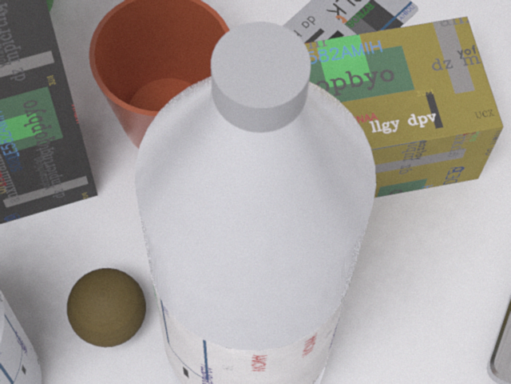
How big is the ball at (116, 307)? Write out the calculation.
Actual size ≈ 4.2 cm
Edge pixels: (66, 307), (145, 307)
Apparent size = 145 − 66 = 79 px
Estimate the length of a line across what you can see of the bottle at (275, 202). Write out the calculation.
Actual size ≈ 8.4 cm
Edge pixels: (137, 202), (373, 202)
Apparent size = 373 − 137 = 236 px
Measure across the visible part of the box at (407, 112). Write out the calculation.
Actual size ≈ 9.8 cm
Edge pixels: (392, 28), (421, 189)
Apparent size = √((421 − 392)² + (189 − 28)²) = 164 px
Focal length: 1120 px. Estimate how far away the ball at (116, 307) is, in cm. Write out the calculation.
Depth = focal length × actual size ÷ apparent size = 1120 × 4.2 ÷ 79 = 59.5 cm
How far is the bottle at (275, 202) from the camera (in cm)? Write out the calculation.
Depth = focal length × actual size ÷ apparent size = 1120 × 8.4 ÷ 236 = 39.9 cm
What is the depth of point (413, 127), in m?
0.601
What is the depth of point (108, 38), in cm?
62.6
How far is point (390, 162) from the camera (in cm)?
61.6
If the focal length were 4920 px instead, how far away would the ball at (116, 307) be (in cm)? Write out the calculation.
Depth = focal length × actual size ÷ apparent size = 4920 × 4.2 ÷ 79 = 261.6 cm
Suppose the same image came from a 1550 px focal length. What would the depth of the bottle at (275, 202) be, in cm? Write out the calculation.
Depth = focal length × actual size ÷ apparent size = 1550 × 8.4 ÷ 236 = 55.2 cm
